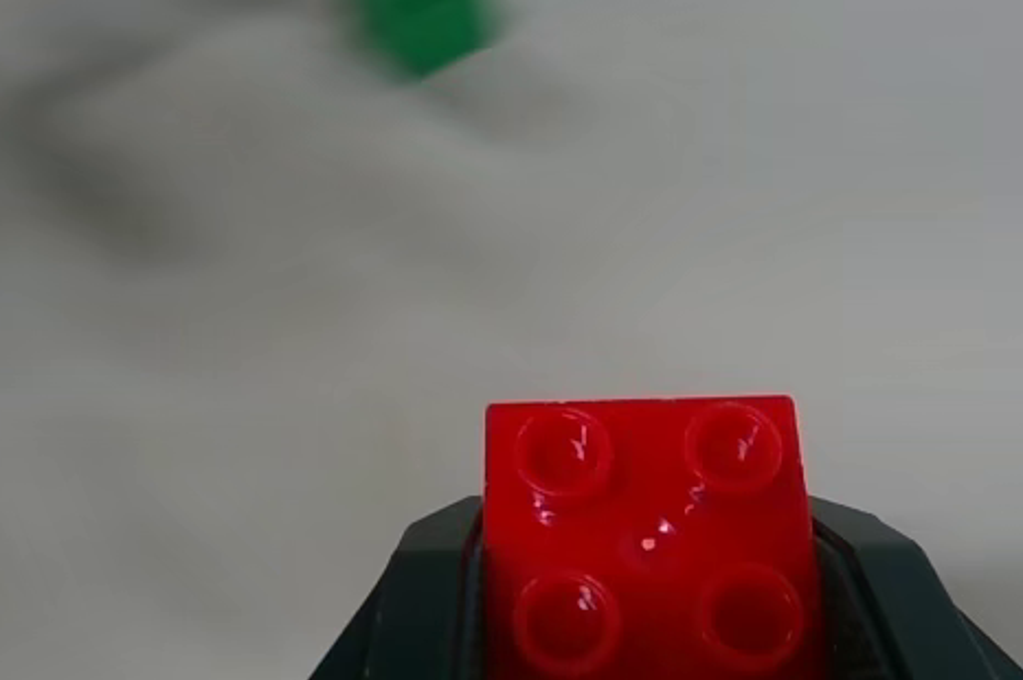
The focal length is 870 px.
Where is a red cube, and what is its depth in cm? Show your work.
Location: (650, 569)
Endpoints: (485, 567), (814, 558)
Span in the image = sqrt((814 - 485)^2 + (567 - 558)^2) = 329 px
Actual span: about 3.0 cm
Depth = focal length * actual span / span in the image = 870 * 3.0 / 329 = 7.9 cm
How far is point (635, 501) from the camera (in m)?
0.081
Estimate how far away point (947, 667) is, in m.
0.064
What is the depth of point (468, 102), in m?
0.219
